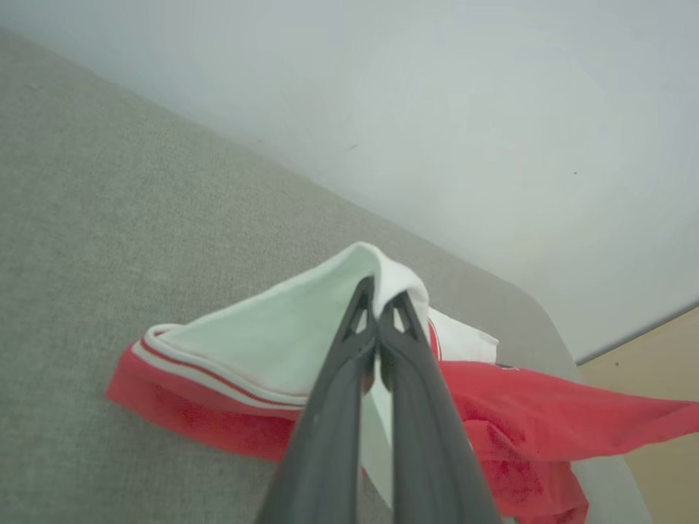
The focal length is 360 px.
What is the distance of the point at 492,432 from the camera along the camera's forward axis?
0.766 ft

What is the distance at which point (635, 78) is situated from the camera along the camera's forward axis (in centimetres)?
54.3

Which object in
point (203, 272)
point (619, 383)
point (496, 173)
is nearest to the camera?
point (203, 272)

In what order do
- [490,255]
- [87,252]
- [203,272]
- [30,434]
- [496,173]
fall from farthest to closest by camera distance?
[490,255] > [496,173] > [203,272] > [87,252] > [30,434]

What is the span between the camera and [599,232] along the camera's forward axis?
2.567 feet

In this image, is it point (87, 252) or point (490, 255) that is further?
point (490, 255)

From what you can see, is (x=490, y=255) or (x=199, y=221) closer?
(x=199, y=221)

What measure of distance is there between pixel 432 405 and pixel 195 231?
232mm

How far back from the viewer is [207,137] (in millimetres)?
351

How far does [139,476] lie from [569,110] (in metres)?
0.72

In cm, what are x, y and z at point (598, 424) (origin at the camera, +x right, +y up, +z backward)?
(19.0, -12.5, -24.5)

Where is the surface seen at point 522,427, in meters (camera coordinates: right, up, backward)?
(0.123, -0.118, -0.235)

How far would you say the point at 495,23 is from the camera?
0.47m

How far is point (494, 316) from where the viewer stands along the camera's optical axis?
1.640 feet

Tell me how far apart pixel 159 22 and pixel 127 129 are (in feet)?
0.82

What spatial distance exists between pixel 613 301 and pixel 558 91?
75.7 centimetres

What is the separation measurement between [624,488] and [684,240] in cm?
74.5

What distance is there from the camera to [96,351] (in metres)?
0.17

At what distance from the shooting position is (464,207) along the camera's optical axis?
689mm

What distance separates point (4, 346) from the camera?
0.506ft

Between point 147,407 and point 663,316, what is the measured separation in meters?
1.54

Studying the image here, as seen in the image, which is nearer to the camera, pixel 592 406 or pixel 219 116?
pixel 592 406

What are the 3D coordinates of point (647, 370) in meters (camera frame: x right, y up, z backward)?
(1.089, -0.394, -1.161)
